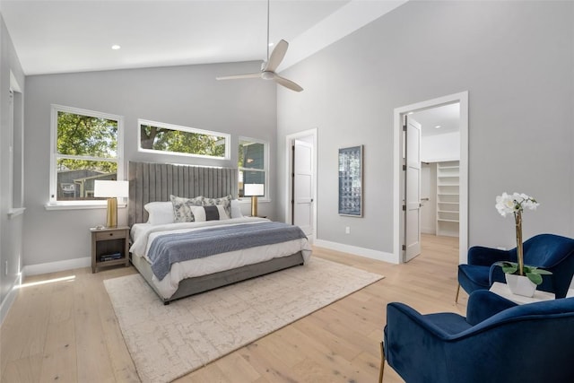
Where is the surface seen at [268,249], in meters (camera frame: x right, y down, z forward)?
(-0.24, 0.77, 3.31)

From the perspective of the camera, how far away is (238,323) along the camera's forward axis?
87.0 inches

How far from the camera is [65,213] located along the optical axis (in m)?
3.66

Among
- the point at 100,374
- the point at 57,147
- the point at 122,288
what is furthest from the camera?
the point at 57,147

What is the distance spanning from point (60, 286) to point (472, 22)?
20.1ft

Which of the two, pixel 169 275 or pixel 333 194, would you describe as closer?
pixel 169 275

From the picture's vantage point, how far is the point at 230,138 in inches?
215

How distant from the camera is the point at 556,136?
2.67 metres

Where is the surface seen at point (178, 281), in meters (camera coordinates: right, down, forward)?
(-1.09, 0.91, 2.54)

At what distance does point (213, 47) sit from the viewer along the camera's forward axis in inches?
172

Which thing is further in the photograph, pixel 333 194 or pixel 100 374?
pixel 333 194

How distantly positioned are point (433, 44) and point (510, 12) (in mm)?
838

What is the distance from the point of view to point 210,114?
16.9 ft

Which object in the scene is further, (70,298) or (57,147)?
(57,147)

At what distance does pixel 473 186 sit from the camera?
3.23 meters

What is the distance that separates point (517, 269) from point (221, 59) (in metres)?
5.44

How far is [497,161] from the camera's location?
120 inches

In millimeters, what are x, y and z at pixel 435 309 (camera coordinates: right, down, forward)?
(1486, 1176, 2510)

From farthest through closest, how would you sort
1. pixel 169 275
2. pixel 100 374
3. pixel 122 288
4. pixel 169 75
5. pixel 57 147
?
pixel 169 75
pixel 57 147
pixel 122 288
pixel 169 275
pixel 100 374

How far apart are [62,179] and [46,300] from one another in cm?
185

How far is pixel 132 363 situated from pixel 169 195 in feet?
10.3

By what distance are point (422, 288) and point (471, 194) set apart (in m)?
1.37

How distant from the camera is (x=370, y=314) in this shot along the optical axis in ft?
7.89
